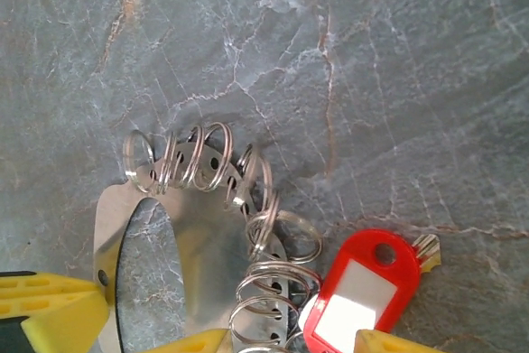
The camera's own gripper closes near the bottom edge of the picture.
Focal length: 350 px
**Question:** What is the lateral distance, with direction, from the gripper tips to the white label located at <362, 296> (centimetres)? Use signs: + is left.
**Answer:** -1.9

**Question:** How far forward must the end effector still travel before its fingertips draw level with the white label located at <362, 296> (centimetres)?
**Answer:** 0.9

